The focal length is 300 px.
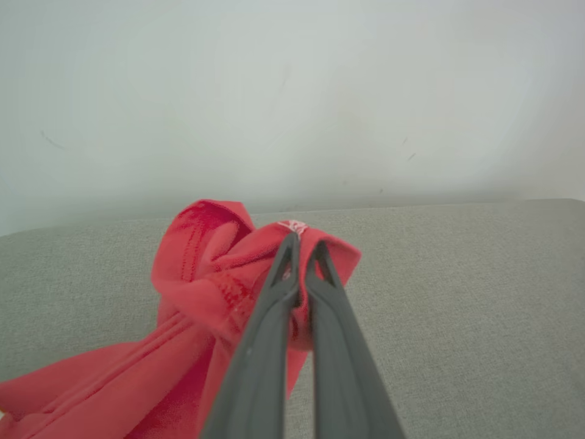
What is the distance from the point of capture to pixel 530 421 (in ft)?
0.89

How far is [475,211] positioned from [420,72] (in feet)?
0.77

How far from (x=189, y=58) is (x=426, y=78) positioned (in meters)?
0.32

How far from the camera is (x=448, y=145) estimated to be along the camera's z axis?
0.53 meters

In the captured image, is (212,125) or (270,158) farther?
(270,158)

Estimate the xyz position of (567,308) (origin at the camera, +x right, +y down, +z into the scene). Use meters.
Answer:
(0.350, 0.114, 0.364)

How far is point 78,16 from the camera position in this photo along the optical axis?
0.947ft

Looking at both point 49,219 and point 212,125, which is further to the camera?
point 49,219

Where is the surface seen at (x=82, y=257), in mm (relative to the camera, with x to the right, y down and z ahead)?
(-220, 40, 312)

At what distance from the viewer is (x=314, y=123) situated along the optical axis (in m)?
0.45

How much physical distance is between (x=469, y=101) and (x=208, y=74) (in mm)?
404

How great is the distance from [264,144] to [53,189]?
1.076 ft

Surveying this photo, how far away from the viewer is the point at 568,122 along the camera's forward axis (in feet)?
1.80

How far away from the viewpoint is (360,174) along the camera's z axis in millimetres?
549

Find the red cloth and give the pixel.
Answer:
[213, 274]

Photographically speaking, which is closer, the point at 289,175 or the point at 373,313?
the point at 373,313

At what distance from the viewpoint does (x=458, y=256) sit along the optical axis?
0.39 m

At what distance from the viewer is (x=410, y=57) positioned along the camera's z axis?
389 millimetres
